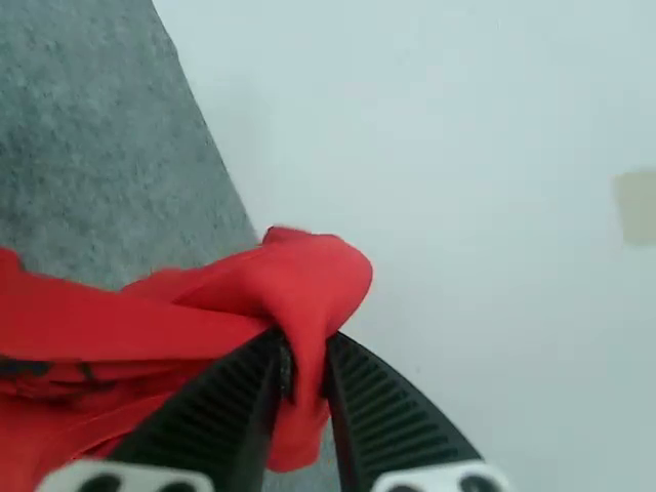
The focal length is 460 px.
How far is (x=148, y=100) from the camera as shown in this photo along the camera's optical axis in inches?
17.40

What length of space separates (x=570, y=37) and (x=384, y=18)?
0.467 ft

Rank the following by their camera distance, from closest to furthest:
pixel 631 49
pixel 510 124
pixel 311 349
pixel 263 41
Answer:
pixel 311 349
pixel 631 49
pixel 510 124
pixel 263 41

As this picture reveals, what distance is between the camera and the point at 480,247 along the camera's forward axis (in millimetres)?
409

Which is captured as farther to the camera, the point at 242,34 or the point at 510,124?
the point at 242,34

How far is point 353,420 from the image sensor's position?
9.1 cm

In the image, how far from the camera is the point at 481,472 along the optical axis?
0.243ft

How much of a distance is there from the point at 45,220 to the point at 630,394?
475mm

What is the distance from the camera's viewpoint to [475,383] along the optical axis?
441 mm

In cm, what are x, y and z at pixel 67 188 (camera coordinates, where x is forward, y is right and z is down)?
(36.2, -21.1, -4.6)

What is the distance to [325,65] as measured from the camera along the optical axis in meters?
0.416

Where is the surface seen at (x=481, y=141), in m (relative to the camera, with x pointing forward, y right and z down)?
(0.382, 0.119, -0.087)

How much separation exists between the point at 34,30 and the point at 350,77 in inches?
10.24

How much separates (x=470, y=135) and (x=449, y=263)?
0.116 m

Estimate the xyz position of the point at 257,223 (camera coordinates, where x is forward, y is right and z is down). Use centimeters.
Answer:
(50.9, -8.8, -2.5)

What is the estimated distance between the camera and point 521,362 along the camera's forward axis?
41.3 cm

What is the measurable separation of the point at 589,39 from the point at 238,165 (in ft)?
1.098

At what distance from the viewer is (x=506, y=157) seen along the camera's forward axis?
0.377 meters

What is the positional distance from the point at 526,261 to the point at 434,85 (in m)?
0.167

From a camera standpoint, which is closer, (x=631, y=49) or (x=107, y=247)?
(x=631, y=49)

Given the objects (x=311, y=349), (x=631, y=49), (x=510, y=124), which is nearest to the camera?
(x=311, y=349)

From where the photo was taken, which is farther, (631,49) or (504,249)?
(504,249)

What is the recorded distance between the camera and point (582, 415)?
39.5cm
